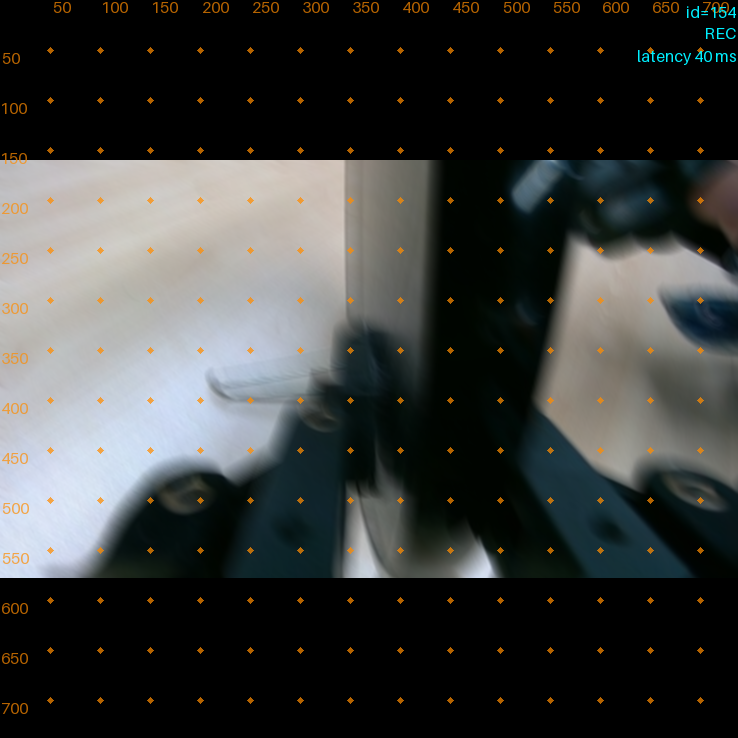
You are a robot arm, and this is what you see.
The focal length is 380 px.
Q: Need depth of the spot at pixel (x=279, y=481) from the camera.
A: The camera sees the spot at pixel (x=279, y=481) at a depth of 0.061 metres.
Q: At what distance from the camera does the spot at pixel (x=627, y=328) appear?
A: Looking through the camera, the spot at pixel (x=627, y=328) is about 0.311 metres away.
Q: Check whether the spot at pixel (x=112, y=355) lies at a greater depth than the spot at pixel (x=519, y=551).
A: yep
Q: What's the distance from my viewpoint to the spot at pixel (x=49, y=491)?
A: In camera coordinates, the spot at pixel (x=49, y=491) has a depth of 0.152 metres.
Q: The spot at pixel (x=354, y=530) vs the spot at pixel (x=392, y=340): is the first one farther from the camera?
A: yep
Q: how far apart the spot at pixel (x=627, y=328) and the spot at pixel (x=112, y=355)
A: Taking depth into account, the spot at pixel (x=627, y=328) and the spot at pixel (x=112, y=355) are 0.366 metres apart.
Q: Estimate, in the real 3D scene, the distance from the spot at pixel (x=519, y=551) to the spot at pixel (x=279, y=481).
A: Straight-line distance, the spot at pixel (x=519, y=551) to the spot at pixel (x=279, y=481): 0.043 metres.
